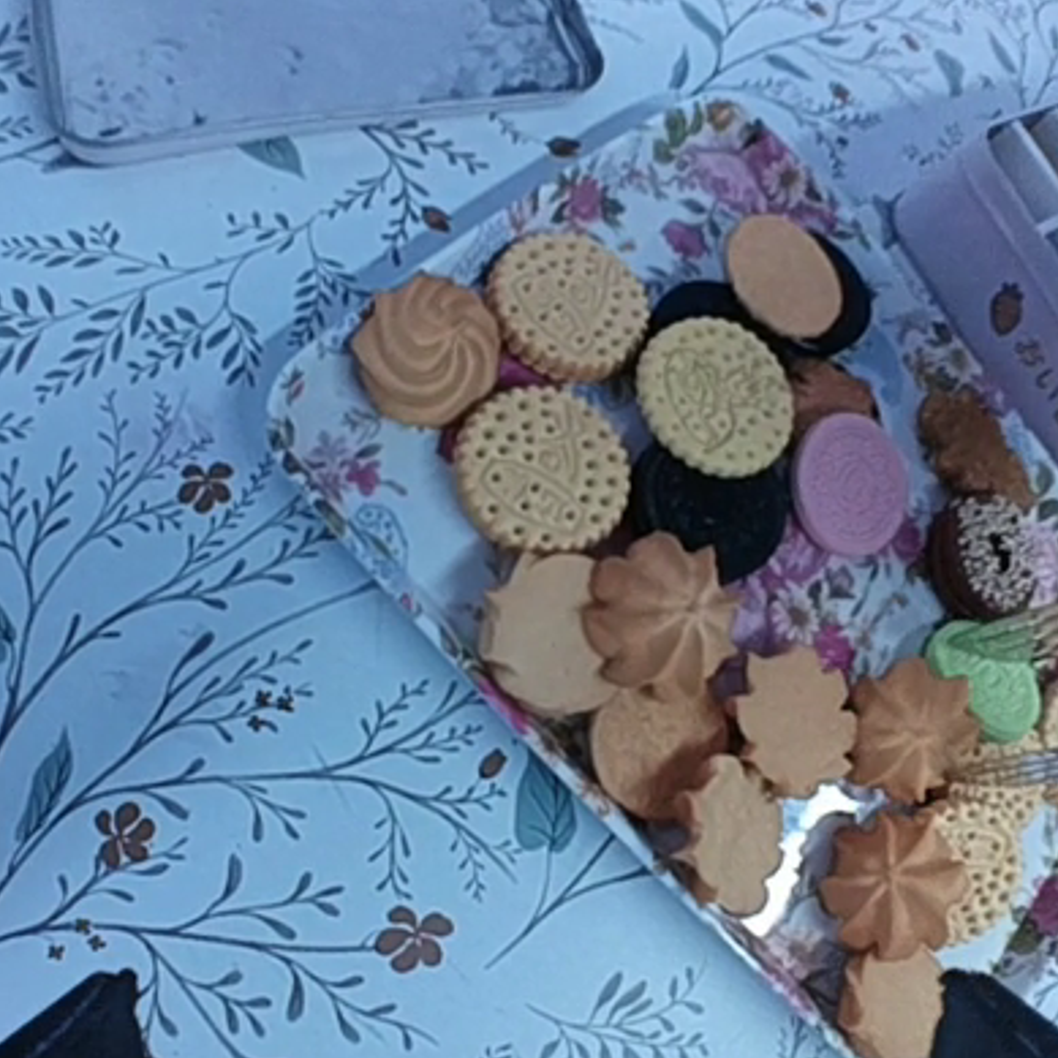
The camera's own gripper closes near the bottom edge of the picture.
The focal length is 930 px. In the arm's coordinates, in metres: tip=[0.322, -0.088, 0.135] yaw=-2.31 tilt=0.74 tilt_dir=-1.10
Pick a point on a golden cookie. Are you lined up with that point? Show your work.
Golden cookie: pixel (539, 461)
Going straight down, the gripper lands at: (373, 899)
Offset right in the picture ≈ 0.038 m
Offset up in the picture ≈ 0.112 m
Picture right, in the arm's axes = (cos(yaw), sin(yaw)) = (cos(-2.31), sin(-2.31)) = (-0.674, -0.739)
Picture up, in the arm's axes = (-sin(yaw), cos(yaw)) = (0.739, -0.674)
Move = offset right × picture right + offset up × picture up = 0.038 × (-0.674, -0.739) + 0.112 × (0.739, -0.674) = (0.057, -0.104) m
Target = tip + move = (0.322, -0.088) + (0.057, -0.104) = (0.379, -0.192) m
Length of the move = √(0.057² + (-0.104)²) = 0.119 m
Lined up (within 0.02 m)? 0.119 ≥ 0.02, so no
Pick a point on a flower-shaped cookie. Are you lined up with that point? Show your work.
Flower-shaped cookie: pixel (795, 719)
Going straight down, the gripper lands at: (373, 899)
Offset right in the picture ≈ 0.111 m
Offset up in the picture ≈ 0.046 m
Picture right, in the arm's axes = (cos(yaw), sin(yaw)) = (cos(-2.31), sin(-2.31)) = (-0.674, -0.739)
Picture up, in the arm's axes = (-sin(yaw), cos(yaw)) = (0.739, -0.674)
Move = offset right × picture right + offset up × picture up = 0.111 × (-0.674, -0.739) + 0.046 × (0.739, -0.674) = (-0.041, -0.113) m
Target = tip + move = (0.322, -0.088) + (-0.041, -0.113) = (0.281, -0.201) m
Length of the move = √((-0.041)² + (-0.113)²) = 0.120 m
Lined up (within 0.02 m)? 0.120 ≥ 0.02, so no
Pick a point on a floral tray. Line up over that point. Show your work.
Floral tray: pixel (662, 194)
Going straight down, the gripper lands at: (373, 899)
Offset right in the picture ≈ 0.086 m
Offset up in the picture ≈ 0.219 m
Picture right, in the arm's axes = (cos(yaw), sin(yaw)) = (cos(-2.31), sin(-2.31)) = (-0.674, -0.739)
Picture up, in the arm's axes = (-sin(yaw), cos(yaw)) = (0.739, -0.674)
Move = offset right × picture right + offset up × picture up = 0.086 × (-0.674, -0.739) + 0.219 × (0.739, -0.674) = (0.104, -0.211) m
Target = tip + move = (0.322, -0.088) + (0.104, -0.211) = (0.426, -0.299) m
Length of the move = √(0.104² + (-0.211)²) = 0.235 m
Lined up before the move (within 0.02 m)? 0.235 ≥ 0.02, so no
